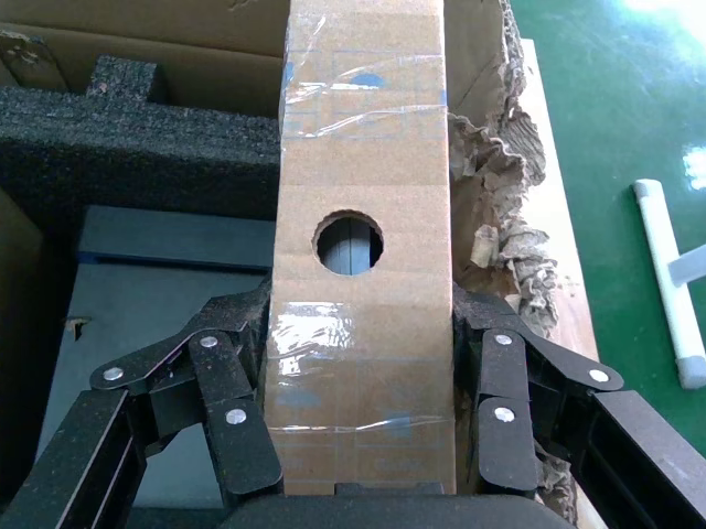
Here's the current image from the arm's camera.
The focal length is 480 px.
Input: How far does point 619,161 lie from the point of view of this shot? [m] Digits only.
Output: 1.43
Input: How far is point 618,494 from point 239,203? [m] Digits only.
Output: 0.31
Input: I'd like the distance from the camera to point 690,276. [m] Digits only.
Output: 1.27
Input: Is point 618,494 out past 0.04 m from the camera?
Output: Yes.
